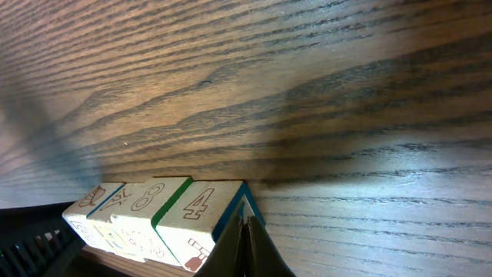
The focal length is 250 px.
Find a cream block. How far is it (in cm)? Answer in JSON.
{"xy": [190, 227], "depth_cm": 9.4}
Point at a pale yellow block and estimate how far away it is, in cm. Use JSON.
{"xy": [74, 215], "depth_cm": 14.5}
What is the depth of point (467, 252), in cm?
8.1
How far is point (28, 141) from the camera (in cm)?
19.0
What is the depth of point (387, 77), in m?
0.06
